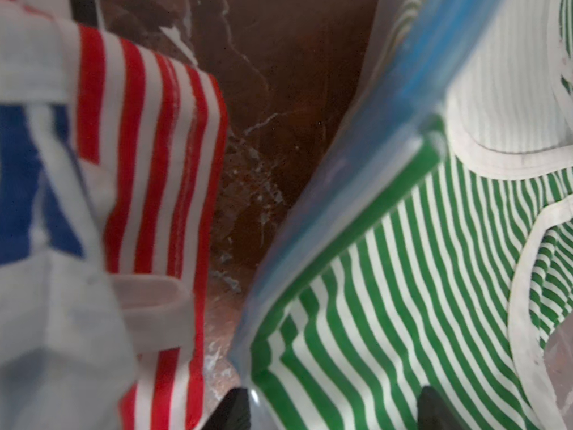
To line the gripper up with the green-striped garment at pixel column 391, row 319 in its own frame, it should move 2.5 cm right and 2.8 cm down.
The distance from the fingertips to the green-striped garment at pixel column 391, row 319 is 6.7 cm.
